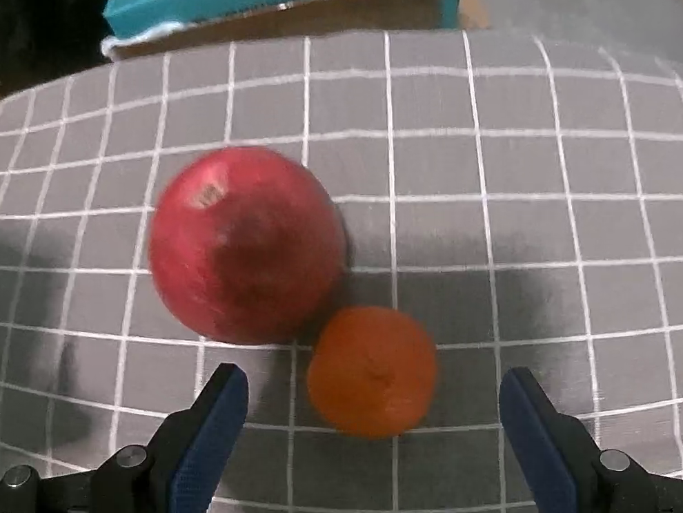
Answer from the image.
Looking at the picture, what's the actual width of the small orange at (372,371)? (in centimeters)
3.9 cm
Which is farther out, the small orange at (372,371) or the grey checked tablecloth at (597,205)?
The grey checked tablecloth
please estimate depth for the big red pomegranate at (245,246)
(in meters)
0.117 m
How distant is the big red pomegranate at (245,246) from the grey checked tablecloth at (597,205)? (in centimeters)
15.3 cm
